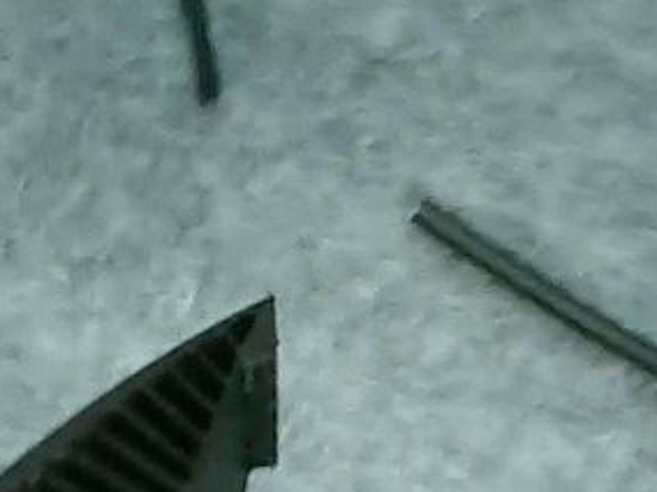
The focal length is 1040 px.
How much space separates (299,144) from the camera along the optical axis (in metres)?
0.18

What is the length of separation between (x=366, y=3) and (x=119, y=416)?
3.65 inches

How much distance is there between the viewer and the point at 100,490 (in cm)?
10.1

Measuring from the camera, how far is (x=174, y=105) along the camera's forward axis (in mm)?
181

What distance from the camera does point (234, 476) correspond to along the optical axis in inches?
4.82

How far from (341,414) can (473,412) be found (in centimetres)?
2.2

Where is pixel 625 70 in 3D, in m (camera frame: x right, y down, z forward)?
(0.049, -0.029, 0.172)

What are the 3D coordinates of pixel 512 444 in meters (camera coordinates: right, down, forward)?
(0.031, 0.033, 0.177)

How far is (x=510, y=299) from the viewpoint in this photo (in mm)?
175

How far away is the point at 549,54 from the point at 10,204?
0.319ft

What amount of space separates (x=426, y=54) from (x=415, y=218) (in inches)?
1.10

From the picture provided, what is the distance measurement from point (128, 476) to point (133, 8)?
0.333ft

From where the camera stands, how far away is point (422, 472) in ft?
0.58

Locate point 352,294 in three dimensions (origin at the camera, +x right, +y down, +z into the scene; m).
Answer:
(0.004, 0.008, 0.178)

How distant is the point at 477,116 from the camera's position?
17.5cm

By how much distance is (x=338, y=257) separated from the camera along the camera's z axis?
0.584ft

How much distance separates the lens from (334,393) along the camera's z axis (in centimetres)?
17.8
